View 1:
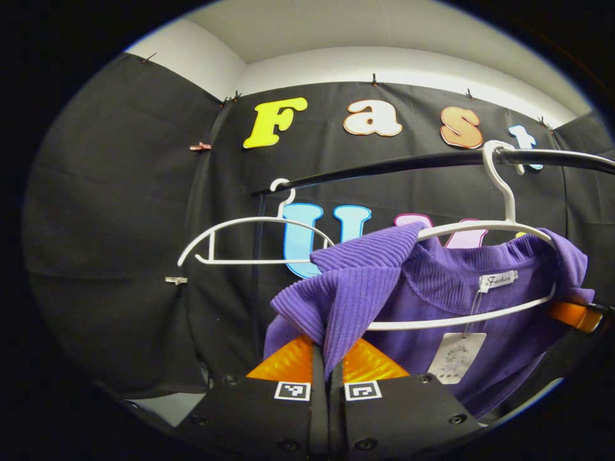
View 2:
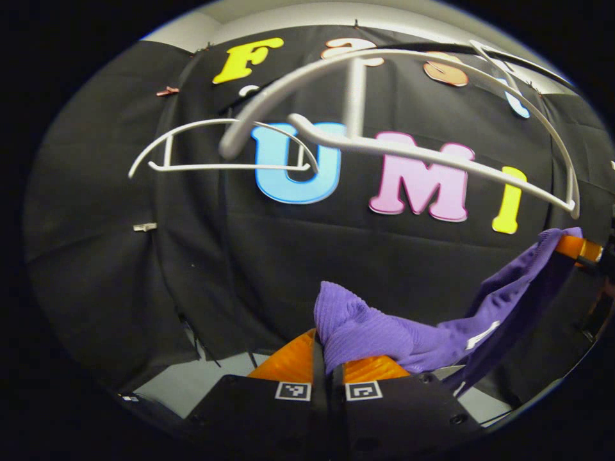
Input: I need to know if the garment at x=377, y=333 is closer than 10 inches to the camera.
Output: Yep.
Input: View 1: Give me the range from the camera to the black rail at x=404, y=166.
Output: 8.0 inches.
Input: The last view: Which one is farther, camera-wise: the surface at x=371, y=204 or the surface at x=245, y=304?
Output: The surface at x=245, y=304.
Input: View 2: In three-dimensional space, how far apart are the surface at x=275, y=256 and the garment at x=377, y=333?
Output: 26.0 inches.
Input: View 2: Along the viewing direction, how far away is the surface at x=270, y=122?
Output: 23.0 inches.
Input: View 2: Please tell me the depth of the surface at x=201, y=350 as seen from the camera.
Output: 37.1 inches.
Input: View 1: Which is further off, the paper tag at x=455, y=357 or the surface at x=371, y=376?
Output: The paper tag at x=455, y=357.
